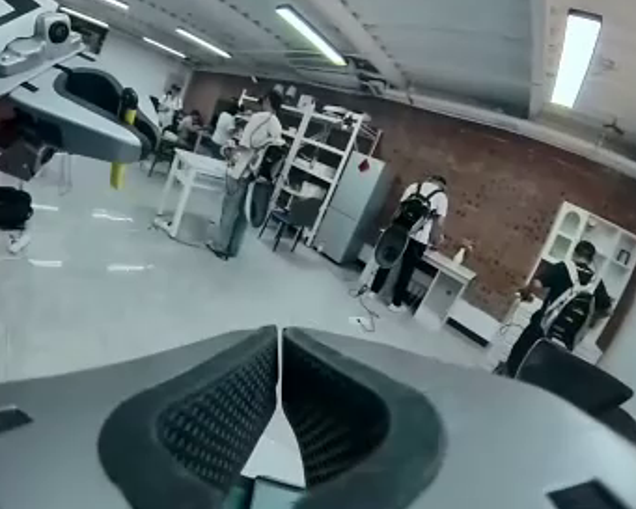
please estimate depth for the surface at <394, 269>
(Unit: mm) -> 3852 mm
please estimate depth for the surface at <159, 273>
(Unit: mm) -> 2346 mm
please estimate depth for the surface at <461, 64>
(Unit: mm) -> 3051 mm
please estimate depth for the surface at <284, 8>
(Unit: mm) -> 2405 mm
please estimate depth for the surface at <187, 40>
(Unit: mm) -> 4807 mm
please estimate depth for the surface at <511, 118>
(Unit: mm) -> 3169 mm
